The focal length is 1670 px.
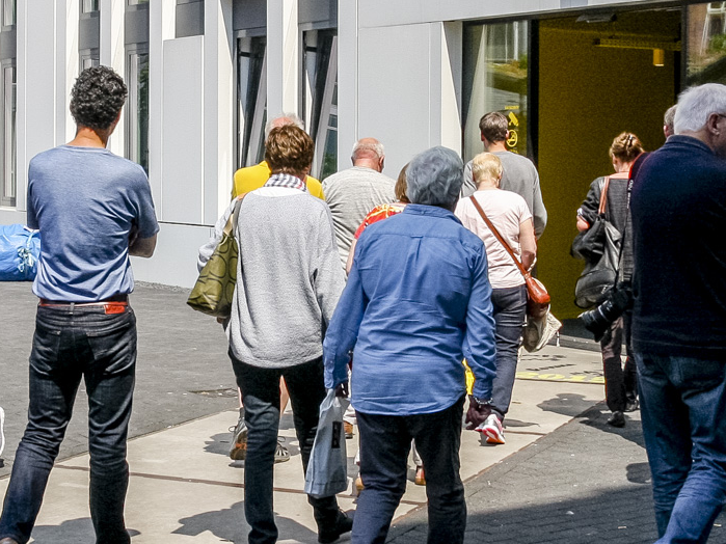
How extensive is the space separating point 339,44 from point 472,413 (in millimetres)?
8050

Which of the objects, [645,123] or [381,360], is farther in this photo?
[645,123]

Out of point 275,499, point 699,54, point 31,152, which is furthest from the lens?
point 31,152

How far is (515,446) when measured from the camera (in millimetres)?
9374

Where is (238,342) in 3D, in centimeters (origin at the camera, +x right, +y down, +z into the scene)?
(-50, 28, 662)

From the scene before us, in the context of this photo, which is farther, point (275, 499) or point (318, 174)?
point (318, 174)

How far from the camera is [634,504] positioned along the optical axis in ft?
26.0

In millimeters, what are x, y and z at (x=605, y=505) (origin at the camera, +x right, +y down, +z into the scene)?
(1128, 1088, 7910)

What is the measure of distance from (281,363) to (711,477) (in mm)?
1726

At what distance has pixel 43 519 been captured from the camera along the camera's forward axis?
24.9 ft

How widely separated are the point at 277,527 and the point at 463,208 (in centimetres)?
285

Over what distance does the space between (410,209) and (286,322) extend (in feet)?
2.54

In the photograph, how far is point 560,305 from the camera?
16.2m

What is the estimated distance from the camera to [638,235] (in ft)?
19.4

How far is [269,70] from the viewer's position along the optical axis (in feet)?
60.4

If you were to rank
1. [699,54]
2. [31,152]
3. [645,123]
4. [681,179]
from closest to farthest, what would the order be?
[681,179] → [699,54] → [645,123] → [31,152]

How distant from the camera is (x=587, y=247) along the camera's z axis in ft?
31.6

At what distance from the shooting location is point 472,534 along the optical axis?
733cm

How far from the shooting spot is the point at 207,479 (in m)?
8.54

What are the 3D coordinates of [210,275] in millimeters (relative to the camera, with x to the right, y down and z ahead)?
(-650, 15, 7064)

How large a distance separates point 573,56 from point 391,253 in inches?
375

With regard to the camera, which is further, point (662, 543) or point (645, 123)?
point (645, 123)

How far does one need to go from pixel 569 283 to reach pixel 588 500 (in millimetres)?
8209
